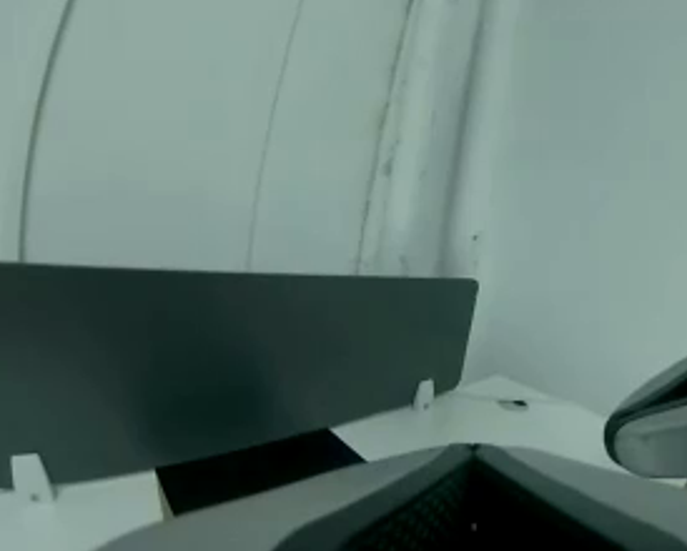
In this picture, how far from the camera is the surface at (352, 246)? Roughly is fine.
approximately 70 centimeters
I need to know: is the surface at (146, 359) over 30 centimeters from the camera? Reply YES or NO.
YES
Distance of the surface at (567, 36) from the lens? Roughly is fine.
approximately 73 centimeters
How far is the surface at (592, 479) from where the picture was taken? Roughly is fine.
approximately 7 centimeters
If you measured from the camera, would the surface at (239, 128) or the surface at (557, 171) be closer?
the surface at (239, 128)
